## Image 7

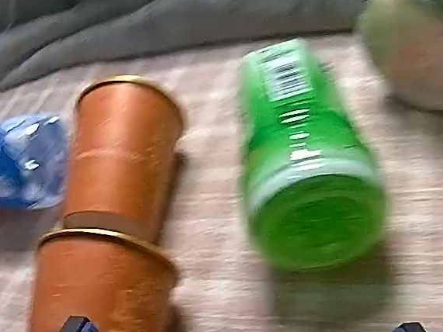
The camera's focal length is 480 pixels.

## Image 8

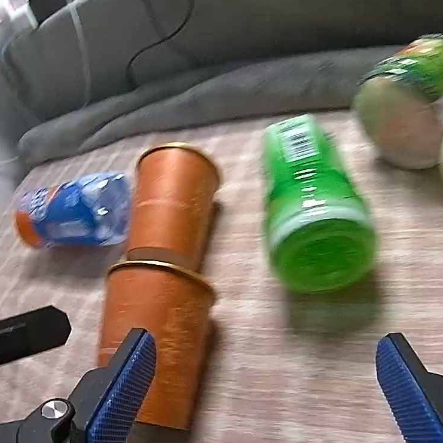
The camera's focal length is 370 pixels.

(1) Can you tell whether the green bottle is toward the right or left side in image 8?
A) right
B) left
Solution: A
